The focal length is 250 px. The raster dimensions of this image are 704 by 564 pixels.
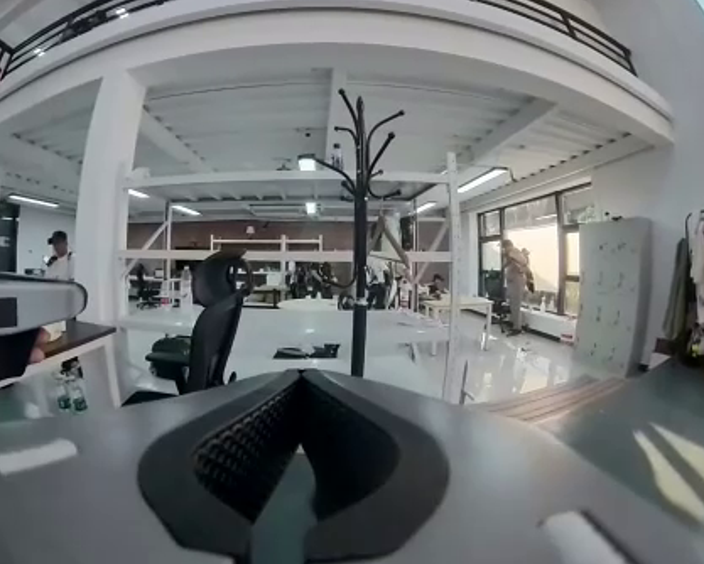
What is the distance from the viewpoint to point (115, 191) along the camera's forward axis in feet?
3.443

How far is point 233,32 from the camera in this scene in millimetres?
945

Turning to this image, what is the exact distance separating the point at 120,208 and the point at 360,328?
152.2 centimetres

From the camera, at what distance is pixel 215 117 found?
79.37 inches

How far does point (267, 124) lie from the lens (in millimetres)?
2282

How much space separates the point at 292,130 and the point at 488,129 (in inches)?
87.73

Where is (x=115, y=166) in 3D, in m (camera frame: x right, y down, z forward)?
(-1.374, -0.649, 1.013)

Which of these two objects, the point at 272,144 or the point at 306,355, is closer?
the point at 306,355

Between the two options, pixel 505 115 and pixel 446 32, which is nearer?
pixel 446 32

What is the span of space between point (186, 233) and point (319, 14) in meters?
4.650

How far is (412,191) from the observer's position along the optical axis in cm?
173.0

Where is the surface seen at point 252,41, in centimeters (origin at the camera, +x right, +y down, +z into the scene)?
(-51.0, -132.8, 97.3)

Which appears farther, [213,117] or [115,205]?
[213,117]

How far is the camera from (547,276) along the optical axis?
4041 mm

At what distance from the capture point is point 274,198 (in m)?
1.740

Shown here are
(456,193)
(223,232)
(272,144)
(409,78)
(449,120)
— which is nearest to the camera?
(456,193)

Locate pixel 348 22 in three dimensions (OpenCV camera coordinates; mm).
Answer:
(41, -1455, 1026)

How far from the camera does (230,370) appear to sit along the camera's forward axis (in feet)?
5.211

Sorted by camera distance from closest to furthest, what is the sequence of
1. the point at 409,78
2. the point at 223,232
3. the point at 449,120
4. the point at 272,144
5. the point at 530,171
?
the point at 409,78 → the point at 449,120 → the point at 272,144 → the point at 530,171 → the point at 223,232

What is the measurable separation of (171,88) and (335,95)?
1425 millimetres

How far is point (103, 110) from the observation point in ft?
2.877

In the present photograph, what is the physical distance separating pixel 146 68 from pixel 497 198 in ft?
16.964

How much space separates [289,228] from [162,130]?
9.321 feet
